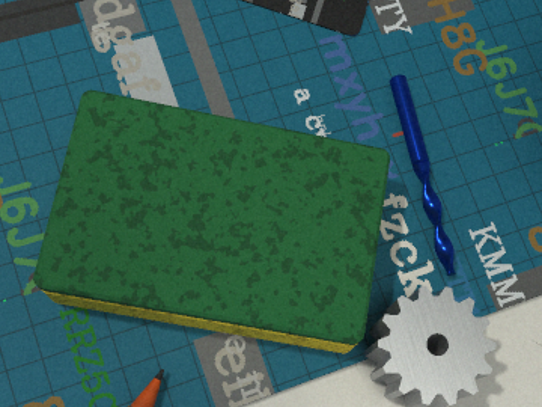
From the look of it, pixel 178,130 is 23 cm from the camera.
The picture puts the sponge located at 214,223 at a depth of 23 cm.
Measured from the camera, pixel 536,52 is 28 cm away.
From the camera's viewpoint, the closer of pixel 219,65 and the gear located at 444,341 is the gear located at 444,341.
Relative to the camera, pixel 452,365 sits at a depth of 22 cm.
